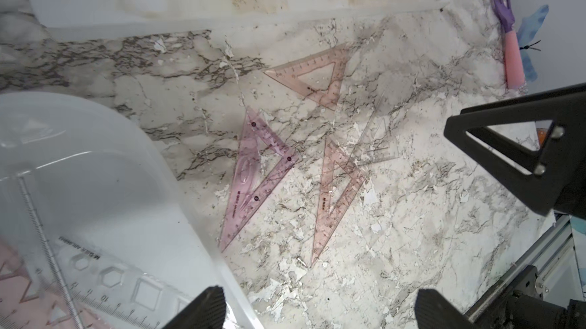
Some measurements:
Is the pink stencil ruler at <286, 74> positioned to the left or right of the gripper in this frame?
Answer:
left
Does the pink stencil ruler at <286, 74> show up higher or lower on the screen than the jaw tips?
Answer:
higher
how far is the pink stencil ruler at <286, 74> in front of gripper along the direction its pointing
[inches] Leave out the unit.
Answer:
7.7
